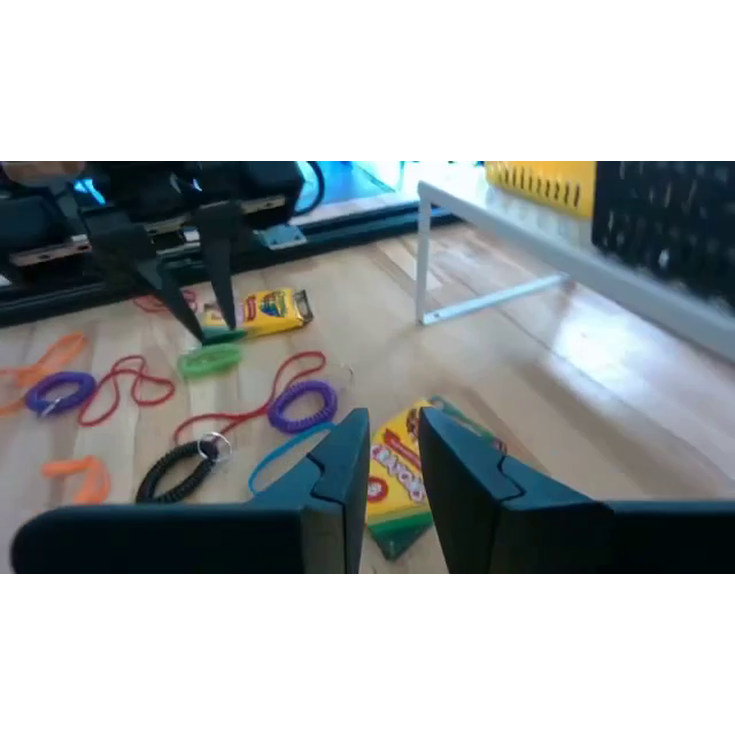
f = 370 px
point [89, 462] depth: 27 centimeters
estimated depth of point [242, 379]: 33 centimeters
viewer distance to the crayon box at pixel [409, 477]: 24 centimeters
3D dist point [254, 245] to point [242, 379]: 23 centimeters
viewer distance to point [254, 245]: 48 centimeters
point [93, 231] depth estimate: 20 centimeters
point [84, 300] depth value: 43 centimeters
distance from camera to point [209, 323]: 38 centimeters
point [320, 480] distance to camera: 6 centimeters
